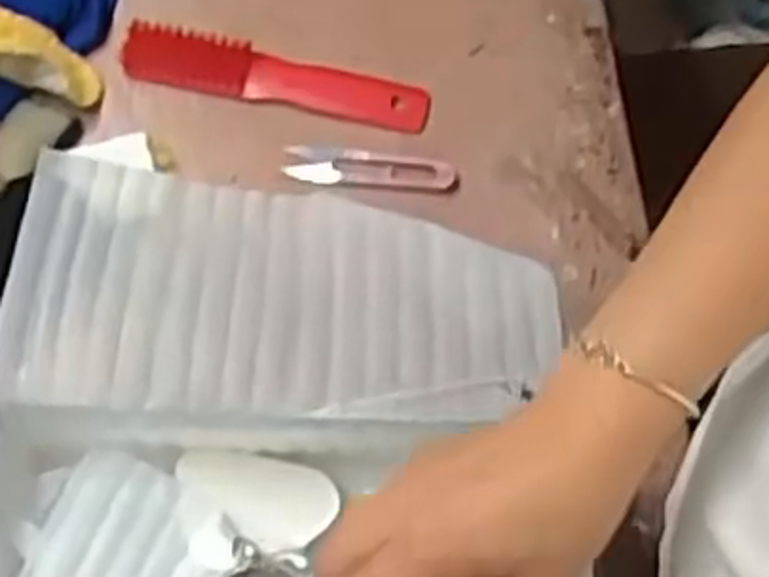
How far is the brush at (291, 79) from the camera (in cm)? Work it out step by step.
Edges: (122, 46), (431, 110)
Actual size parallel to the image plane ≈ 19.3 cm
Size in pixels = √((431 − 122)² + (110 − 46)²) = 316 px
Focal length ≈ 1180 px
Distance from the camera = focal length × actual size / size in pixels = 1180 × 19.3 / 316 = 72.1 cm
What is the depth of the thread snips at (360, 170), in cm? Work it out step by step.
Edges: (282, 164), (459, 175)
Actual size parallel to the image plane ≈ 10.7 cm
Size in pixels = √((459 − 282)² + (175 − 164)²) = 177 px
Distance from the camera = focal length × actual size / size in pixels = 1180 × 10.7 / 177 = 71.3 cm
